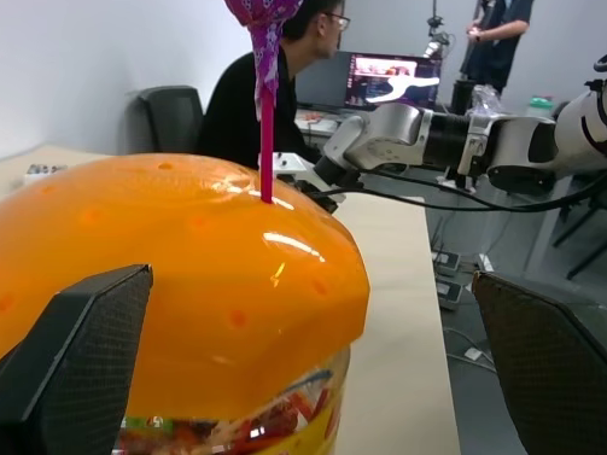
### For this image, determine the depth of point x=554, y=366. A rough figure will do. Don't use digits.
Seventy-five millimetres.

### Depth estimate for point x=275, y=314, please. A rough figure will do. Don't use digits.
One hundred nine millimetres.

### I'm checking: point x=217, y=357 further than 55 millimetres from the camera? Answer yes or no.
Yes.

